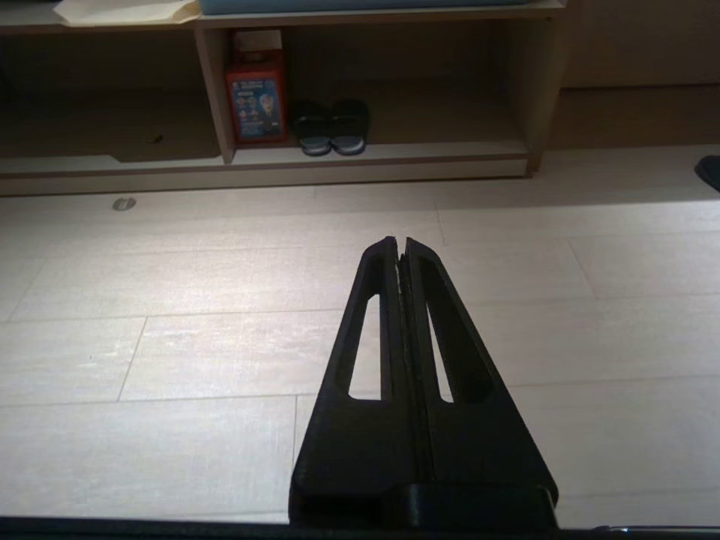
Depth-wise, which is further back, the spot at pixel 97,232 or the spot at pixel 546,439?
spot at pixel 97,232
Depth-wise, which is further back, the spot at pixel 139,85 or the spot at pixel 458,169?
spot at pixel 139,85
Depth-wise, which is further back, the spot at pixel 654,90 or the spot at pixel 273,74?
spot at pixel 654,90
How far would I have to move to get from the spot at pixel 654,90 to the spot at pixel 139,85 in a straight line? Use m. Number only.
1.77
How far is the spot at pixel 19,367 from me, looking through this camera? Use m. Number only.
0.90
Say how far the spot at pixel 97,232 is from the spot at pixel 19,367. Use m. Number only.
0.40
